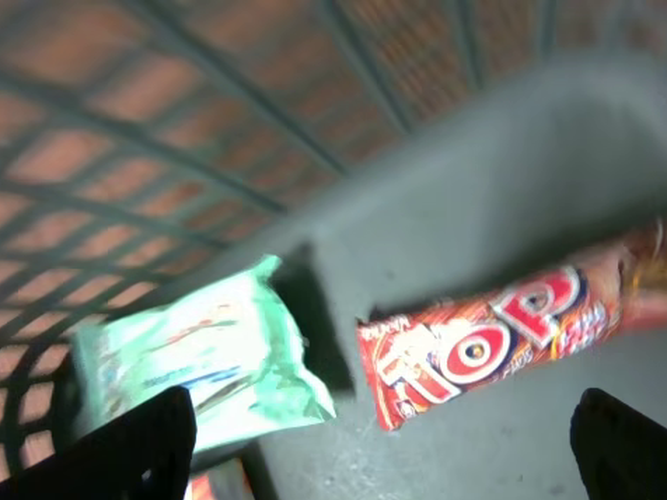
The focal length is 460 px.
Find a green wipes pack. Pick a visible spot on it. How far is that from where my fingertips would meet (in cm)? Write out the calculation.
Where the fingertips would meet: pixel (376, 414), depth ≈ 9.5 cm
Green wipes pack: pixel (213, 343), depth ≈ 21.0 cm
Ahead = object depth - fingertip depth = 21.0 - 9.5 = 11.5 cm
Right of the fingertips ≈ -7.7 cm
Down from the fingertips ≈ 0.8 cm
Distance = sqrt(ahead^2 + right^2 + down^2) = sqrt(11.5^2 + (-7.7)^2 + 0.8^2) = 13.9 cm
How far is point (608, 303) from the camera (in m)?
0.177
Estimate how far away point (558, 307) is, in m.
0.179
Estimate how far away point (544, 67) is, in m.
0.204
